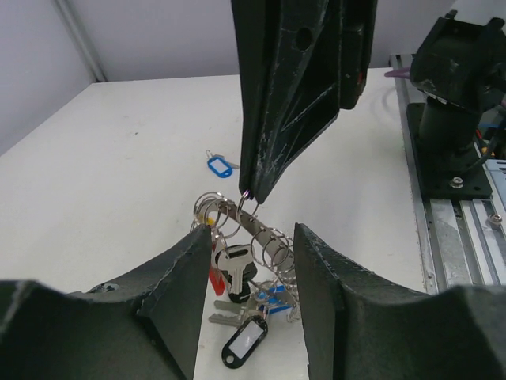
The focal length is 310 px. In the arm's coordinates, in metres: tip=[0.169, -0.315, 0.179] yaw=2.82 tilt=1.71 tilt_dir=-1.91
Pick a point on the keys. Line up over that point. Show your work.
Keys: pixel (233, 273)
Going straight down, the gripper lands at: (286, 357)
Offset right in the image ≈ -0.022 m
Offset up in the image ≈ 0.011 m
Image right, in the arm's axes = (cos(yaw), sin(yaw)) = (cos(2.82), sin(2.82)) = (-0.949, 0.316)
Image up, in the arm's axes = (-sin(yaw), cos(yaw)) = (-0.316, -0.949)
Move = offset right × image right + offset up × image up = -0.022 × (-0.949, 0.316) + 0.011 × (-0.316, -0.949) = (0.017, -0.017) m
New position = tip + move = (0.169, -0.315) + (0.017, -0.017) = (0.186, -0.332) m
Length of the move = √(0.017² + (-0.017)²) = 0.024 m
Lined up before the move (within 0.02 m)? 0.024 ≥ 0.02, so no
